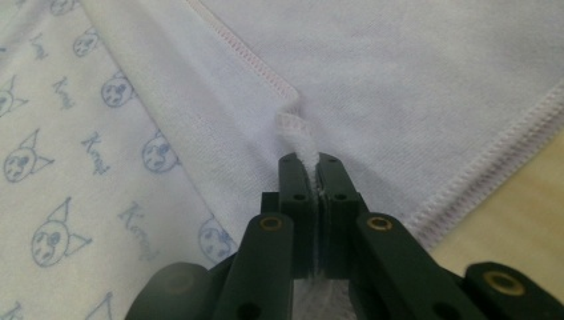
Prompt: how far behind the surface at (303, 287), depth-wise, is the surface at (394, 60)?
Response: 2.1 inches

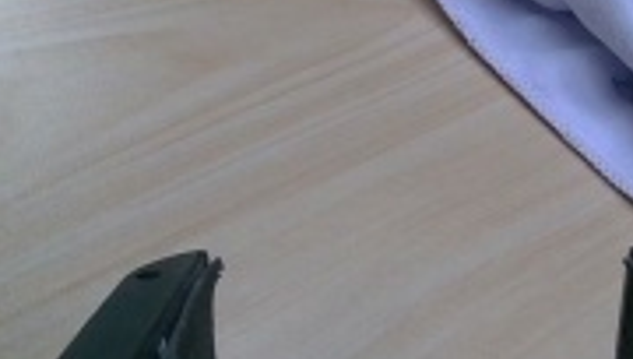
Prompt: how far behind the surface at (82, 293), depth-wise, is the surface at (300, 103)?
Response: 2.4 inches

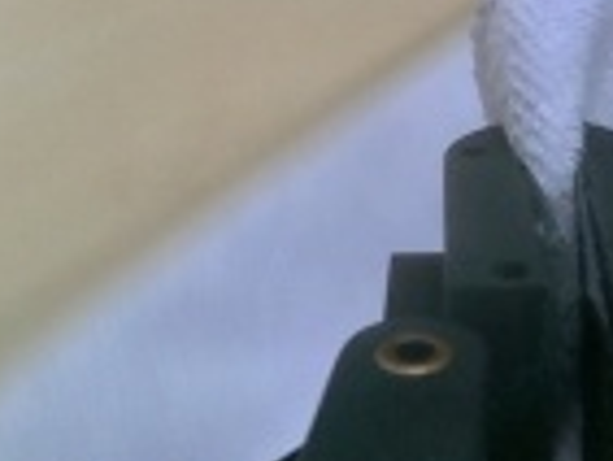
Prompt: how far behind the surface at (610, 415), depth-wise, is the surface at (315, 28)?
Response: 9.6 inches

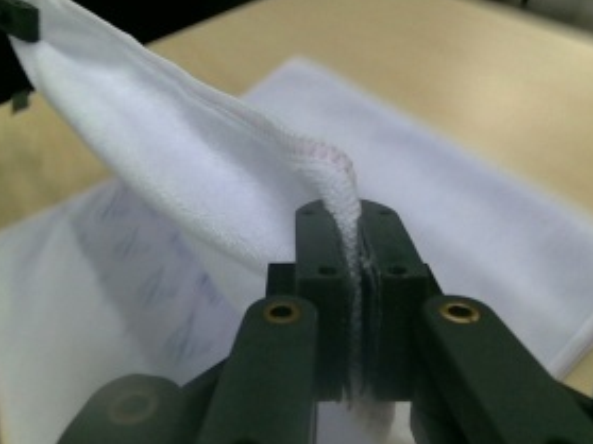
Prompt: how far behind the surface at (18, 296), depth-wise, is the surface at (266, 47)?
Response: 7.3 inches

